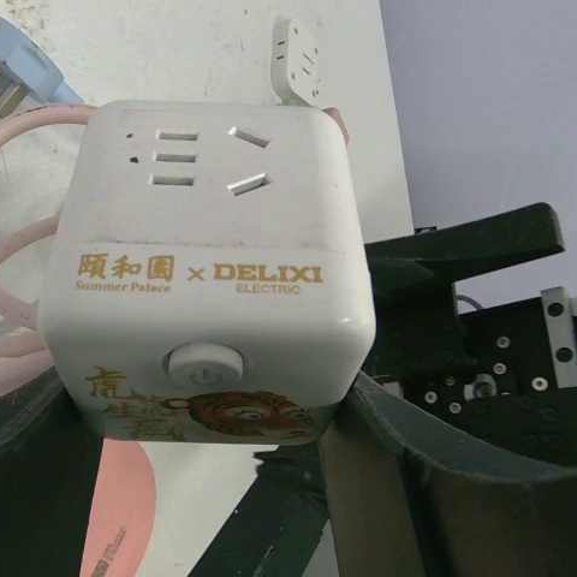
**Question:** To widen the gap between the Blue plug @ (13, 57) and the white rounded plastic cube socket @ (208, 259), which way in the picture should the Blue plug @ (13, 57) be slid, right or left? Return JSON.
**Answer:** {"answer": "left"}

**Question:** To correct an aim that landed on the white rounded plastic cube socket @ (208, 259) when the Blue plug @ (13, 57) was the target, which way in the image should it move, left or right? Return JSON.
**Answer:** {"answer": "left"}

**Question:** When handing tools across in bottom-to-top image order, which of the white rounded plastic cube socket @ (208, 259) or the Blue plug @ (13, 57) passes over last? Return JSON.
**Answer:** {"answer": "the Blue plug"}

